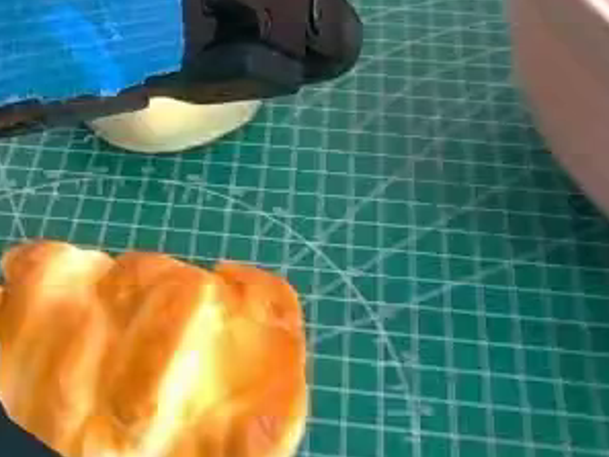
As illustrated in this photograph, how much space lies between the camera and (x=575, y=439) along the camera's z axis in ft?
0.746

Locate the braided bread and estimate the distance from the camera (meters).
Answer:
(132, 363), 0.180 meters

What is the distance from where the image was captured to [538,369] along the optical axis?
23.9cm

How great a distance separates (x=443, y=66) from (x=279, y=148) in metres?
0.076

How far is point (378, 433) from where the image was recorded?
0.222 metres

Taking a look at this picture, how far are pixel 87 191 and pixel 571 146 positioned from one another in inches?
5.73

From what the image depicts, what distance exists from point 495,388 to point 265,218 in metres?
0.085

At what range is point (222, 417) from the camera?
184 mm

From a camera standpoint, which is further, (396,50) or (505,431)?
(396,50)

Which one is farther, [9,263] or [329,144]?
[329,144]

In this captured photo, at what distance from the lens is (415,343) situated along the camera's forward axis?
0.787 feet

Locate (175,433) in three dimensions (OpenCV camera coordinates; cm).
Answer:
(-2.9, 4.7, 18.0)

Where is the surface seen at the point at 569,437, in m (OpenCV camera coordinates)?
(0.070, 0.056, 0.228)

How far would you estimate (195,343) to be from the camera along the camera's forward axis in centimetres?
18.4

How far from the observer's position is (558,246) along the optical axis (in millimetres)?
266

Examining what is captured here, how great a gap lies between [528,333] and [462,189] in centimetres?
5.4

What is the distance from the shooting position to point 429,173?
27.9 centimetres
